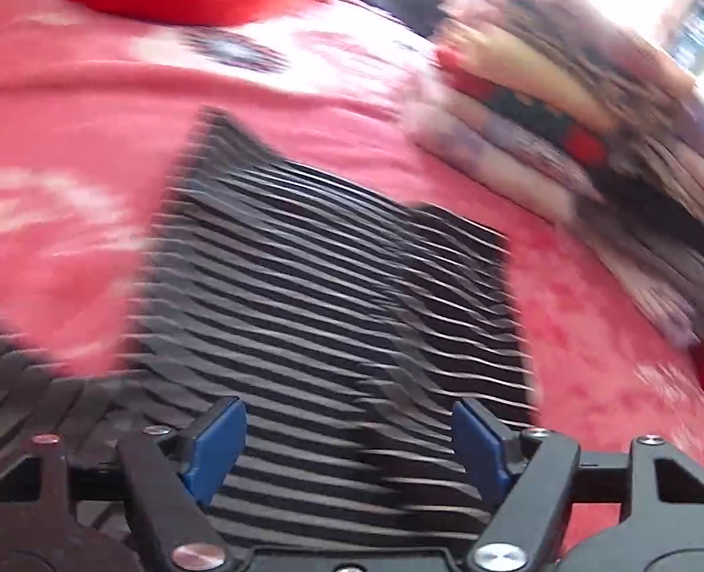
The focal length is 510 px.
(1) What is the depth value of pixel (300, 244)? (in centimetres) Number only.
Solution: 29.2
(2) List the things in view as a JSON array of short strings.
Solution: ["black and grey striped cloth", "pink patterned blanket", "stack of folded fabrics", "red object at the top edge", "gripper with blue finger pads"]
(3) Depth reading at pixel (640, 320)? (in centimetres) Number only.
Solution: 50.3
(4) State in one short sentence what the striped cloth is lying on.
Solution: The striped cloth is lying on a pink patterned blanket.
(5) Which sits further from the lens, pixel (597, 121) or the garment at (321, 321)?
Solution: pixel (597, 121)
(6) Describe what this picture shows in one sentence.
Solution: A two-fingered gripper with blue pads is held over a dark striped cloth spread on a pink patterned blanket, with a stack of folded fabrics behind it.
